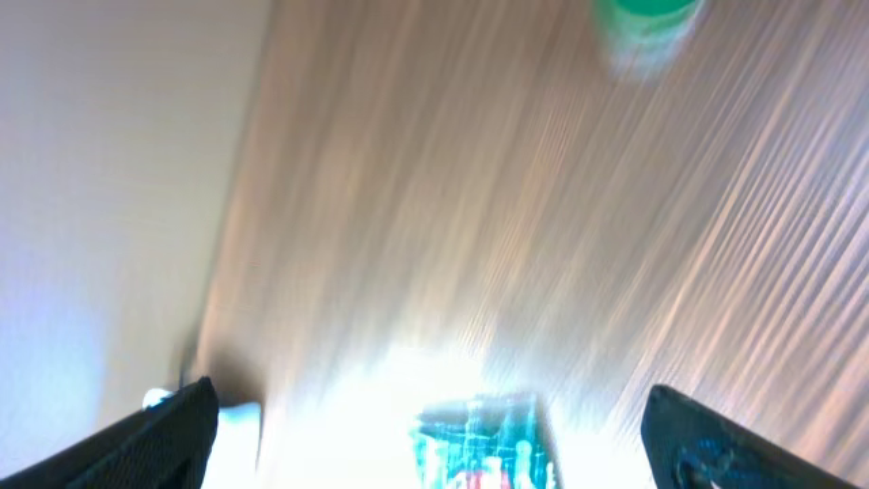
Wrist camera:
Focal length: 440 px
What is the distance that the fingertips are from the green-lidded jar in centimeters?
29.5 centimetres.
